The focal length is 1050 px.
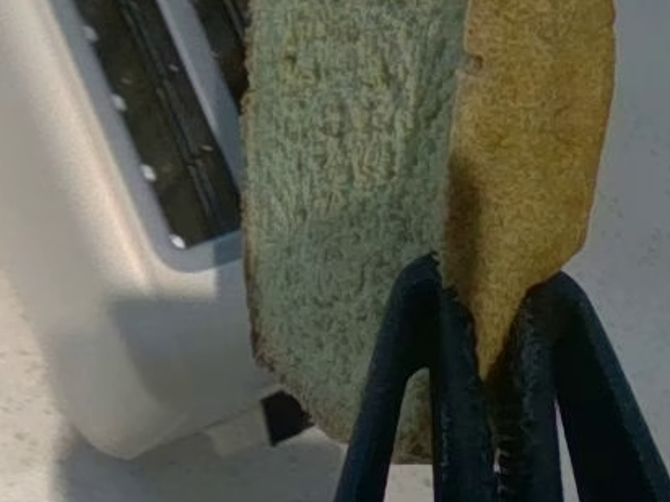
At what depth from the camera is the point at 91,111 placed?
0.362 meters

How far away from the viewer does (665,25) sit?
731 millimetres

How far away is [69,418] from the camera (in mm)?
470

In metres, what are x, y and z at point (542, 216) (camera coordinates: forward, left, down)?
(0.122, -0.024, -0.004)

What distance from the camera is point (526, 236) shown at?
4.79 inches

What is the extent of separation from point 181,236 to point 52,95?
0.209 feet

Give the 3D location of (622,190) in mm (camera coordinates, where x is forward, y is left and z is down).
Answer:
(676, -185, -38)

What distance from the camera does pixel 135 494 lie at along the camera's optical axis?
19.70 inches

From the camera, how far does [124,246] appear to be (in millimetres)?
357

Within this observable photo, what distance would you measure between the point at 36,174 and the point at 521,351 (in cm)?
31.1

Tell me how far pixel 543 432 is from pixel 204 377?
0.270m

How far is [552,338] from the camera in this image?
0.117m

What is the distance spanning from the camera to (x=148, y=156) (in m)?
0.365

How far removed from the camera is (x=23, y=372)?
0.494 meters

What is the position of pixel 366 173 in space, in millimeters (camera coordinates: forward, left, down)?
(148, -4, -11)
